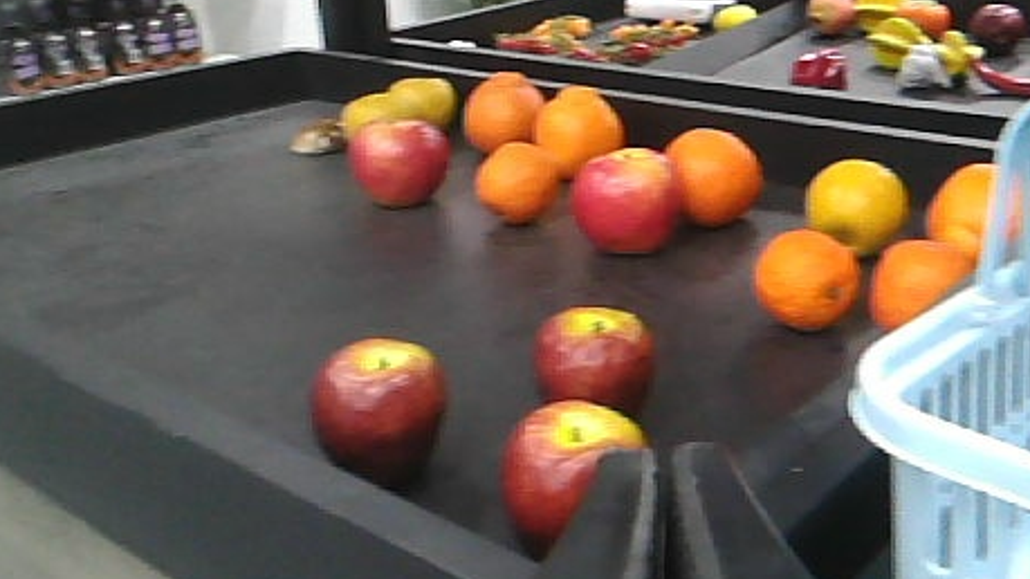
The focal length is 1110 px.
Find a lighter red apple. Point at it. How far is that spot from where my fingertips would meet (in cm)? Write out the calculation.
Where the fingertips would meet: at (656, 531), depth ≈ 12.0 cm
Lighter red apple: at (378, 393), depth ≈ 60.6 cm
Forward = object depth - fingertip depth = 60.6 - 12.0 = 48.6 cm
Right of the fingertips ≈ -15.1 cm
Down from the fingertips ≈ 4.6 cm
Distance = sqrt(forward^2 + right^2 + down^2) = sqrt(48.6^2 + (-15.1)^2 + 4.6^2) = 51.1 cm
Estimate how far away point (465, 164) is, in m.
1.271
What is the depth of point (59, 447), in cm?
67.7
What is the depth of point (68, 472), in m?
0.681
